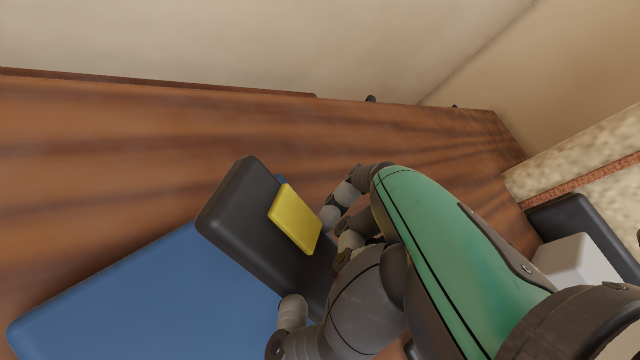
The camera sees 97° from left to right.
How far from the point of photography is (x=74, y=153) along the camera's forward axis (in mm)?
226

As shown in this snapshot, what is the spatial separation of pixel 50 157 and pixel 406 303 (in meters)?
0.27

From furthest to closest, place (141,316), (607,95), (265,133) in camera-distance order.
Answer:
1. (607,95)
2. (265,133)
3. (141,316)

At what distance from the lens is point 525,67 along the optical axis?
1132 millimetres

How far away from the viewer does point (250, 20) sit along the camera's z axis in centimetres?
58.7

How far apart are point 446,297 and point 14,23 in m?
0.64

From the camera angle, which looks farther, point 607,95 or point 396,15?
point 607,95

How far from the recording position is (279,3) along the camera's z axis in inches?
22.98

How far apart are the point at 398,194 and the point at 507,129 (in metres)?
1.31

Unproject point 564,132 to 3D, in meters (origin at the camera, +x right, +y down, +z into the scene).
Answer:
(0.924, -0.180, 1.080)

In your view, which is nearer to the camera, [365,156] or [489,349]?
[489,349]

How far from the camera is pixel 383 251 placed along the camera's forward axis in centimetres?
10.2

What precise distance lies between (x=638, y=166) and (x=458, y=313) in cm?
84.6

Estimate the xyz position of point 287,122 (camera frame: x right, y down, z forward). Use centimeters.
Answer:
(-4.5, -7.9, 39.5)

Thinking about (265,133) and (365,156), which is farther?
(365,156)

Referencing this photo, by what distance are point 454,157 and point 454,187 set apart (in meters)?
0.12

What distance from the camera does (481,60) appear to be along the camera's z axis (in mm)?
1234

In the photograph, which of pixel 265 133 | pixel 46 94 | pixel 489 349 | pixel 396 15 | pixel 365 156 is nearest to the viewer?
pixel 489 349

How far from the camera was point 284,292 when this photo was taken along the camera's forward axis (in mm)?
157

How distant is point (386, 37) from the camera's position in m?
0.85

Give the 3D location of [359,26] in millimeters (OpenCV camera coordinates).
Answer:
(104, -406, 755)

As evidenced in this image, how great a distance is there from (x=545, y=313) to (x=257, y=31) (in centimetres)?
68.5

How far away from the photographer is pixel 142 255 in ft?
0.63
